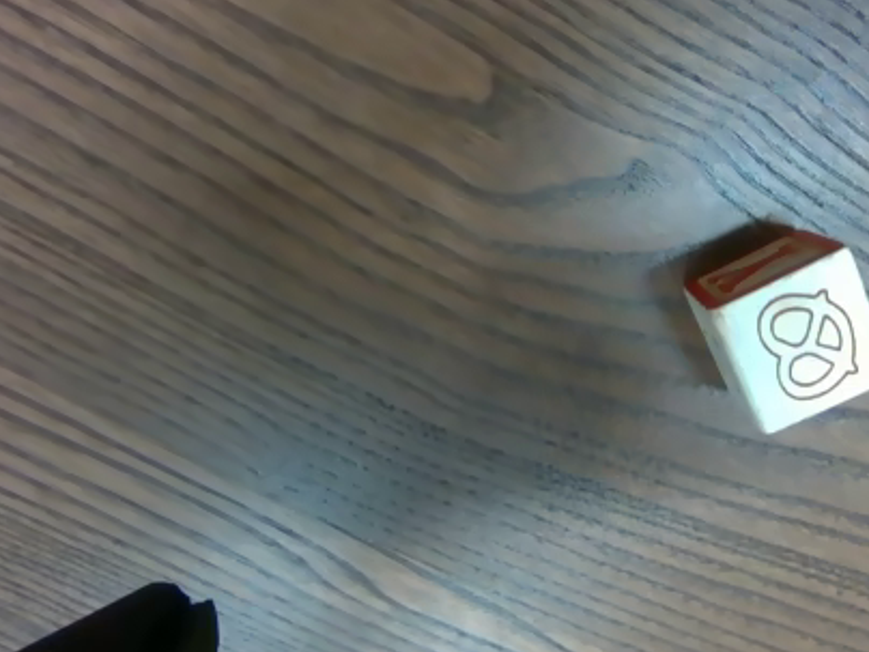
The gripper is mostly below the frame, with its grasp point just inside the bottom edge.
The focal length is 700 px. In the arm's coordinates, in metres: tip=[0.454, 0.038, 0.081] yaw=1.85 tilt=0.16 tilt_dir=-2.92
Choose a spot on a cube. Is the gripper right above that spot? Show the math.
Cube: pixel (784, 310)
Spot straight below the gripper: (531, 413)
Gap right in the picture ≈ 0.050 m
Gap up in the picture ≈ 0.033 m
Picture right, in the arm's axes = (cos(yaw), sin(yaw)) = (cos(1.85), sin(1.85)) = (-0.276, 0.961)
Picture up, in the arm's axes = (-sin(yaw), cos(yaw)) = (-0.961, -0.276)
Move = gap right × picture right + gap up × picture up = 0.050 × (-0.276, 0.961) + 0.033 × (-0.961, -0.276) = (-0.046, 0.039) m
New position = tip + move = (0.454, 0.038) + (-0.046, 0.039) = (0.408, 0.077) m
Distance to move = √((-0.046)² + 0.039²) = 0.060 m
Lined up (within 0.02 m)? 0.060 ≥ 0.02, so no
